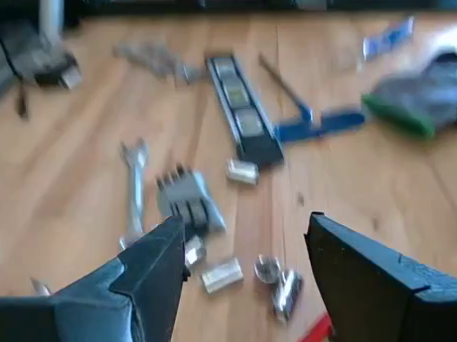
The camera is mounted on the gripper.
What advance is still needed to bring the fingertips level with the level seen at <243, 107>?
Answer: 255 mm
